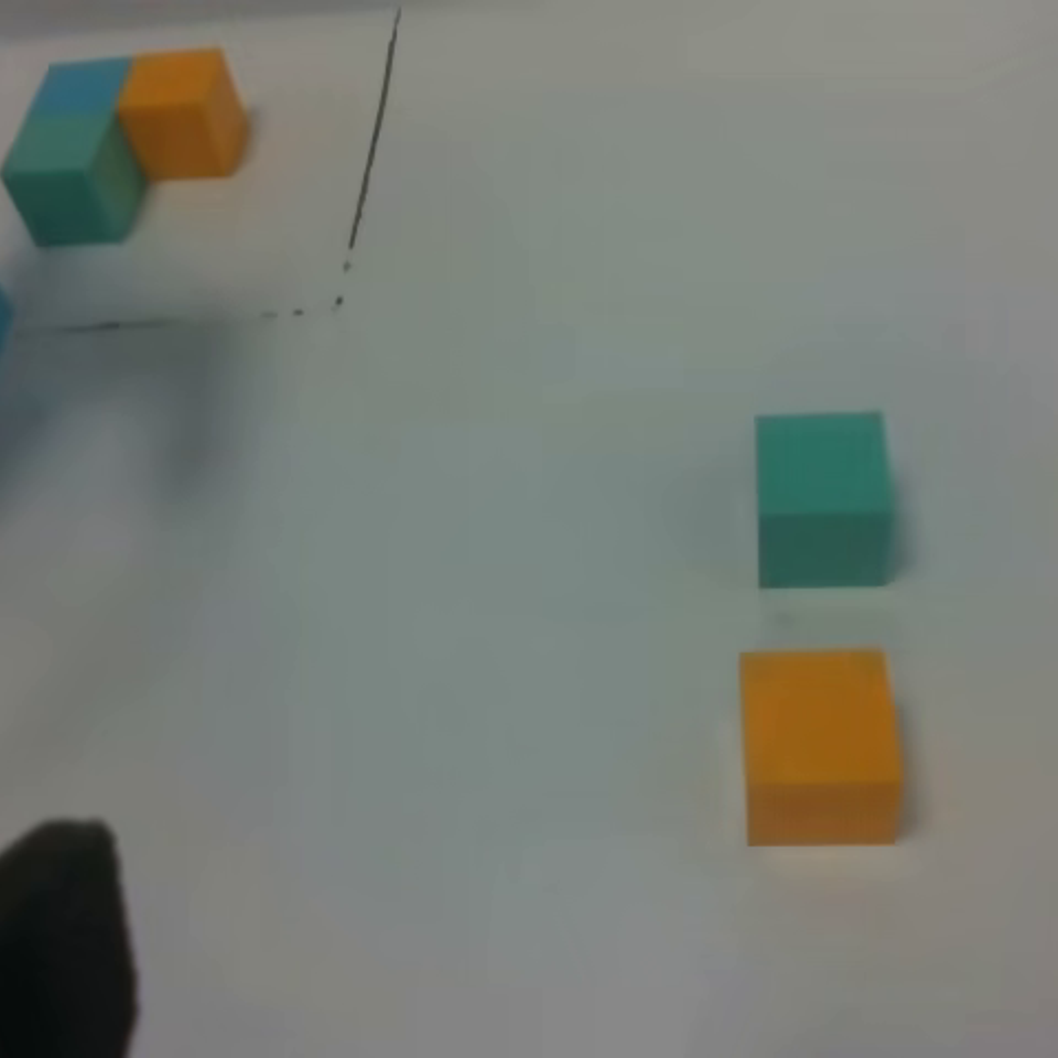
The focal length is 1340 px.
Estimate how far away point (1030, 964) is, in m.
0.341
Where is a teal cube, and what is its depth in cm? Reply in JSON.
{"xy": [825, 501], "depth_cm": 39.2}
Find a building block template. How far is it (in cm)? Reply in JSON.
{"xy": [104, 135], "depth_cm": 53.3}
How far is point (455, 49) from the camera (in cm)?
61.8
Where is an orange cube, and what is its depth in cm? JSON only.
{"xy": [821, 746], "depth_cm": 34.8}
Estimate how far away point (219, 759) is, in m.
0.402
